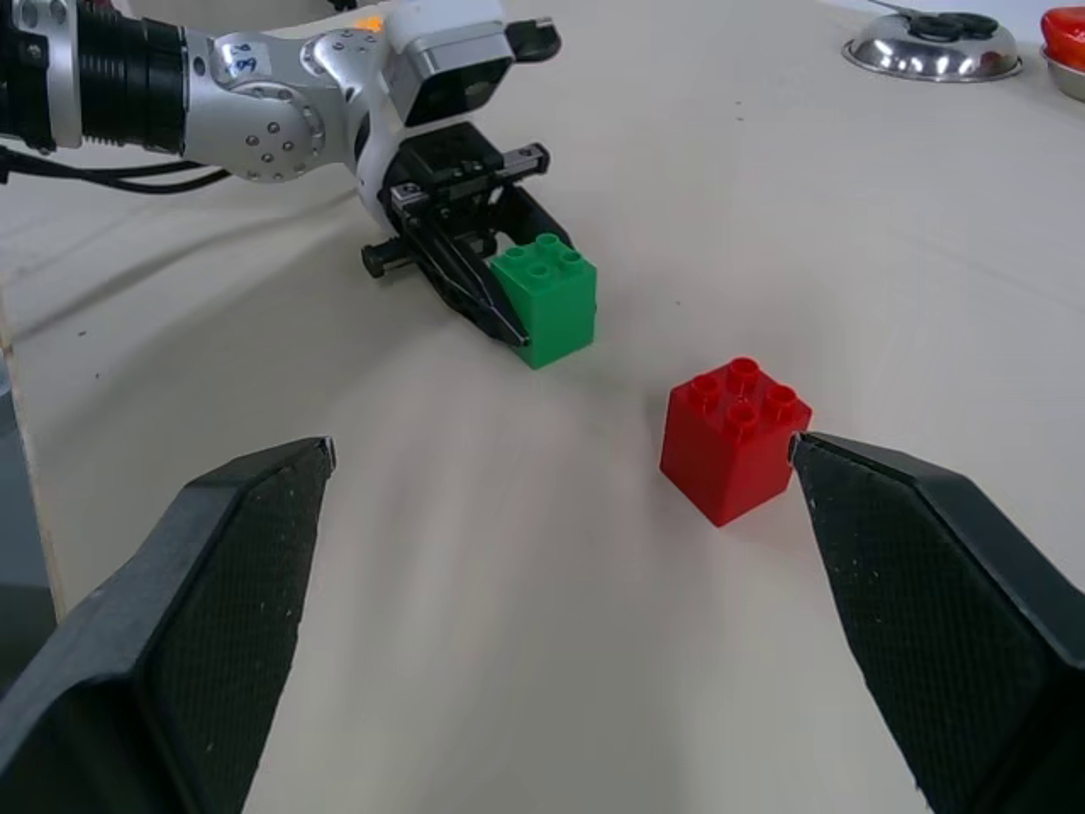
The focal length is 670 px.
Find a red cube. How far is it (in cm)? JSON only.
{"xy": [733, 438], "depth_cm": 19.4}
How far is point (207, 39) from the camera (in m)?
0.292
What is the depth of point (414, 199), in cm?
28.5
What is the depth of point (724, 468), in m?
0.201
